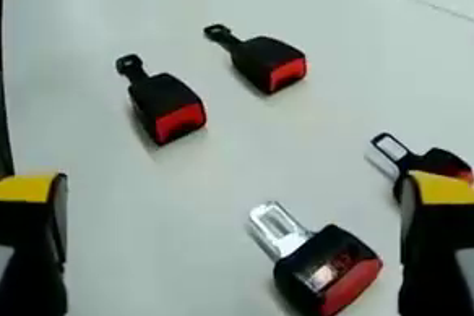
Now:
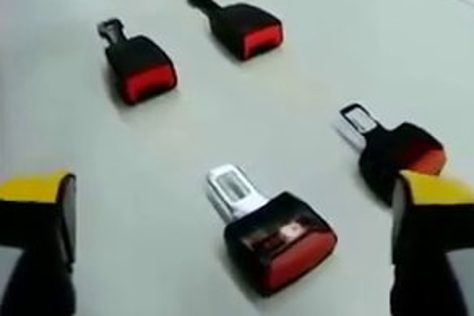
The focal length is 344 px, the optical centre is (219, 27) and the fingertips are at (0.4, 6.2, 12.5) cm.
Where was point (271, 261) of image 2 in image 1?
[325, 292]
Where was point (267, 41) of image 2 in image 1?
[291, 74]
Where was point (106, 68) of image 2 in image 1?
[131, 108]
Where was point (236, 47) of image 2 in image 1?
[260, 81]
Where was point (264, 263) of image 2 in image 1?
[317, 295]
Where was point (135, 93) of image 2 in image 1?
[164, 133]
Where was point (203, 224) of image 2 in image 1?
[247, 260]
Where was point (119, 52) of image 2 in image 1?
[144, 91]
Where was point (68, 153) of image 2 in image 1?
[101, 196]
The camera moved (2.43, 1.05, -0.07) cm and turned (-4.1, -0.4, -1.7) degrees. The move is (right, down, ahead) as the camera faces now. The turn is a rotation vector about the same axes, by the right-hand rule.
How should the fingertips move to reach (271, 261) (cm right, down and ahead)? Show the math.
Match in image 1: (325, 292)
Lens distortion: too large to triangulate
Depth by eye ≈ 13.5 cm
Right of the camera ≈ 2.5 cm
Down from the camera ≈ 11.2 cm
From the fingertips = (right, down, depth) - fingertips = (2.5, 11.2, 13.5) - (0.4, 6.2, 12.5) = (2.1, 5.0, 1.0) cm
If I closed now, would that point be between the fingertips? no
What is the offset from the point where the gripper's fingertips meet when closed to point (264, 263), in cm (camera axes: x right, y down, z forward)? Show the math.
Match in image 1: (317, 295)
Lens distortion: too large to triangulate
Depth by eye ≈ 13.4 cm
Right of the camera ≈ 2.1 cm
Down from the camera ≈ 11.2 cm
From the fingertips = (right, down, depth) - fingertips = (2.1, 11.2, 13.4) - (0.4, 6.2, 12.5) = (1.7, 5.0, 0.9) cm
If I closed now, would that point be between the fingertips? no
